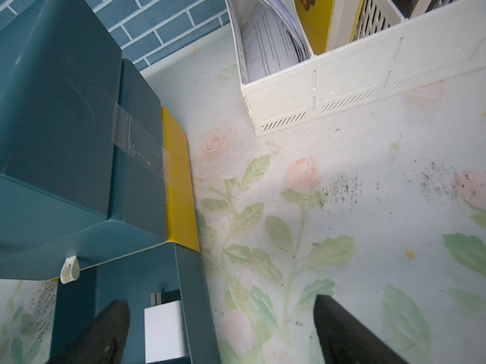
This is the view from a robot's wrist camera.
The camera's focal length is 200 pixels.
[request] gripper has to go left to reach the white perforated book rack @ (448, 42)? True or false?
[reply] False
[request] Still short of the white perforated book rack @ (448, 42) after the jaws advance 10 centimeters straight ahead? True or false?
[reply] True
